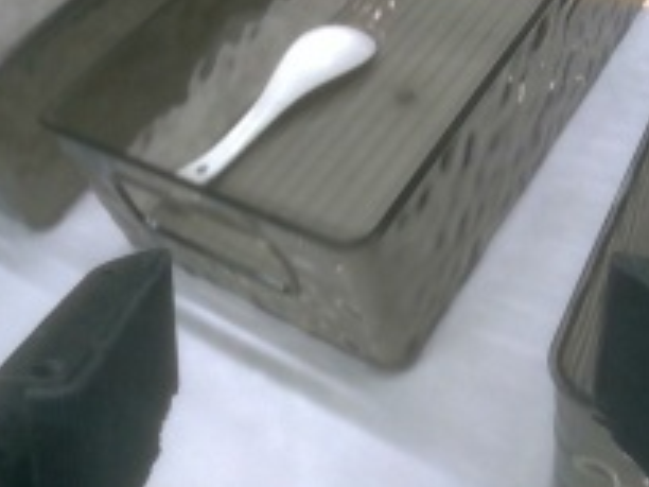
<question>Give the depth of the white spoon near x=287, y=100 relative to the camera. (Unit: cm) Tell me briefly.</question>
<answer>Looking through the camera, the white spoon near x=287, y=100 is about 33.5 cm away.</answer>
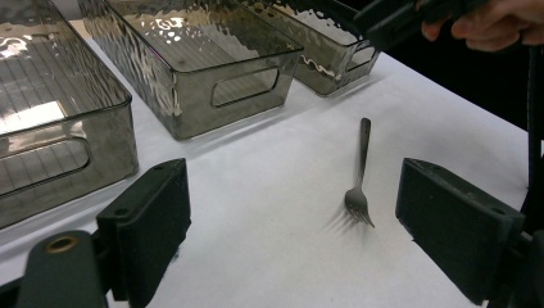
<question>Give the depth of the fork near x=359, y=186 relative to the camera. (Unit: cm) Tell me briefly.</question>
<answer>Looking through the camera, the fork near x=359, y=186 is about 28.2 cm away.</answer>
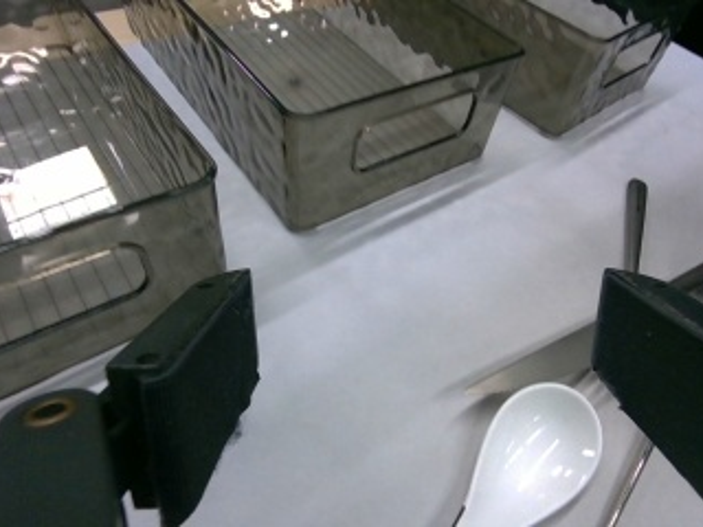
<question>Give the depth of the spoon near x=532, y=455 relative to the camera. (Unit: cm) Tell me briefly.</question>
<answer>Looking through the camera, the spoon near x=532, y=455 is about 19.9 cm away.</answer>
